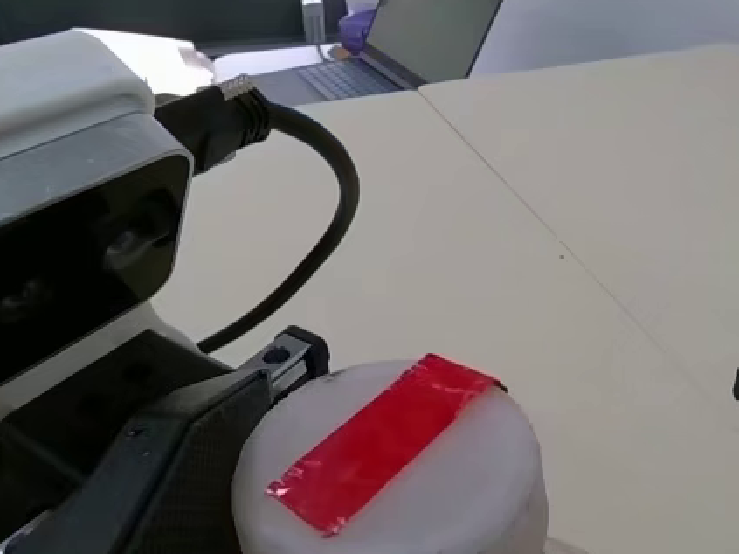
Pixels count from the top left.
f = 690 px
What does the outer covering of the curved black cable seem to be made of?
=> Rubber or plastic
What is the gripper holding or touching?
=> It appears to be holding or touching a round white object with a strip of red tape on top.
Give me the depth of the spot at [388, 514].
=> 7.9 centimetres
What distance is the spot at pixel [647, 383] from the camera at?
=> 33.4 centimetres
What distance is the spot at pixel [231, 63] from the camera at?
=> 109.7 centimetres
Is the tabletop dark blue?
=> No, it is cream-colored.
